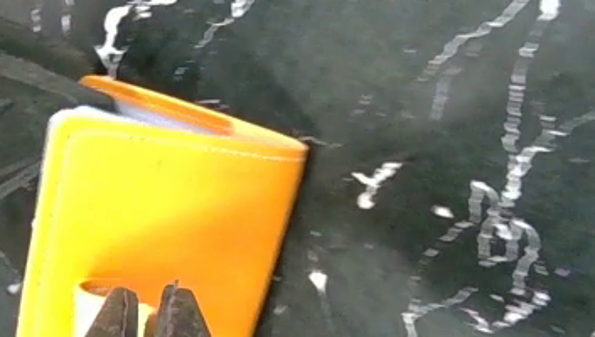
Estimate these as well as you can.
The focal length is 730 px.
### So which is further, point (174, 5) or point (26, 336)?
point (174, 5)

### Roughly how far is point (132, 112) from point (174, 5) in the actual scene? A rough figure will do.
0.04 m

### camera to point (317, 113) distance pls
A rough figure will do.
0.21 m

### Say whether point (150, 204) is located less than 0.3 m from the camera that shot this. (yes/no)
yes

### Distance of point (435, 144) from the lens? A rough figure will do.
0.19 m

